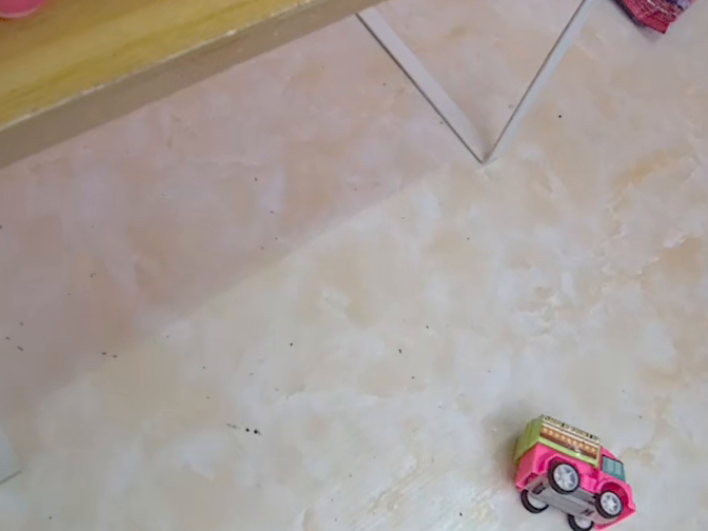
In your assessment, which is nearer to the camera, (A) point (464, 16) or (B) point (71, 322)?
(B) point (71, 322)

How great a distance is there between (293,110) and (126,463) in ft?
0.645

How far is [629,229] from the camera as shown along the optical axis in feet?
1.339

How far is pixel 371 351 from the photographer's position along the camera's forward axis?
0.331 meters

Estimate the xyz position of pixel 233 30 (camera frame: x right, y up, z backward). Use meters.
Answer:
(-0.029, 0.051, -0.182)

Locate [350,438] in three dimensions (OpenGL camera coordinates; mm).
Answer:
(-2, -73, -307)

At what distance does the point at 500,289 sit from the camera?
0.366 m

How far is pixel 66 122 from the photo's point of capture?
0.165 meters

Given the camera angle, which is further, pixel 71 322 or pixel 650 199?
pixel 650 199

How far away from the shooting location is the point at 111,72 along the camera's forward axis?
167mm

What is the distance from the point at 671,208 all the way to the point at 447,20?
16.9cm

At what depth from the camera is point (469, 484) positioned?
309 millimetres

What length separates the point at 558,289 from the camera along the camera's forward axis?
0.375 m

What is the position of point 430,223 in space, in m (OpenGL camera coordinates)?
(0.039, 0.017, -0.377)

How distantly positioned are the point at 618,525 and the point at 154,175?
26.9 cm

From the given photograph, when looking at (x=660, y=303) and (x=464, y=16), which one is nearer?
(x=660, y=303)

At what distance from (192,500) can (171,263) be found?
105 millimetres

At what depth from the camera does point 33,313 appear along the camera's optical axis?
30.2 cm

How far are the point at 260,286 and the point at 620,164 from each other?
0.230 meters

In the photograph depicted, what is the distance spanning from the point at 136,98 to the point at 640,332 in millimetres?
292

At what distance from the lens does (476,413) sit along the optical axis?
0.328m

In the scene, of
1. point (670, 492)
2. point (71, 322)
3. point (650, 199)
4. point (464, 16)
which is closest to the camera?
point (71, 322)

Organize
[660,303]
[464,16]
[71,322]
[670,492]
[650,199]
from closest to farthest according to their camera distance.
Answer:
[71,322] < [670,492] < [660,303] < [650,199] < [464,16]
